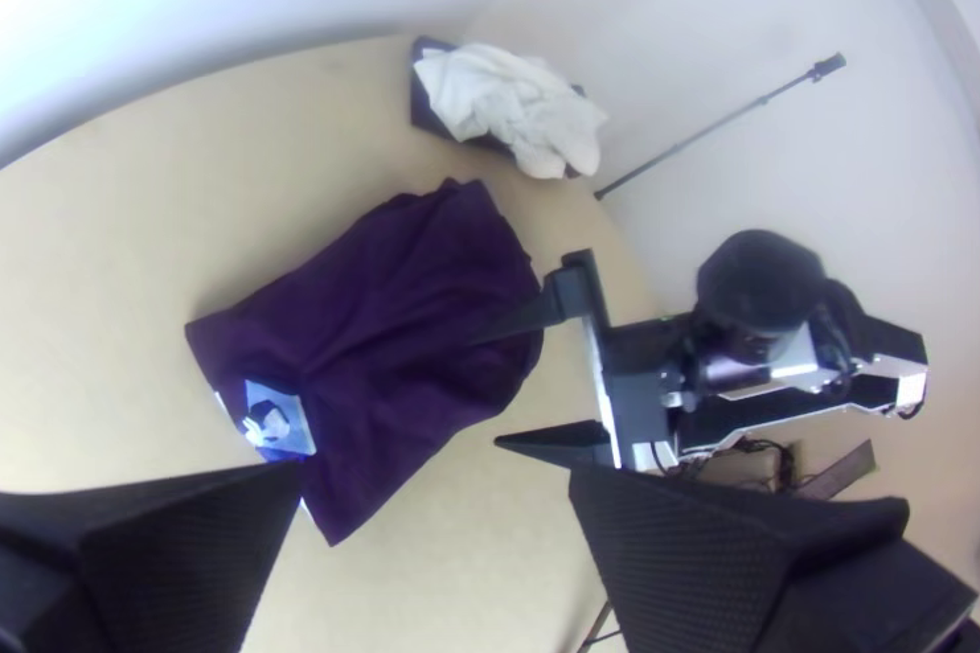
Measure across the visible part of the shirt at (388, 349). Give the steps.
Physical span ≈ 17.9 cm
Edges: (324, 248), (447, 441)
Span in the image = √((447 - 324)² + (441 - 248)²) = 229 px
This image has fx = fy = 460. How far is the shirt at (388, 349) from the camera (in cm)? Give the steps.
Distance = focal length · physical span / span in the image = 460 · 17.9 / 229 = 36.0 cm
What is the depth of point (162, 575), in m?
0.053
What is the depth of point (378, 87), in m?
0.494
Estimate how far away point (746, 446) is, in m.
0.906
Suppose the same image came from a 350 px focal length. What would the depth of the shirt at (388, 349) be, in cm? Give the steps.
Distance = focal length · physical span / span in the image = 350 · 17.9 / 229 = 27.4 cm
